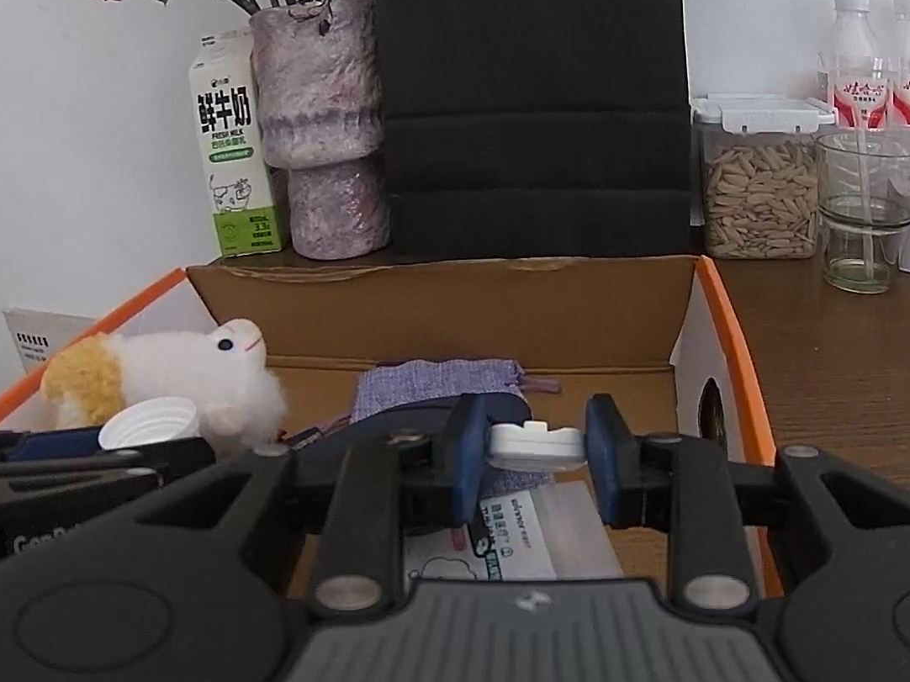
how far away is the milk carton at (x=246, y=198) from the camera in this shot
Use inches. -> 23 in
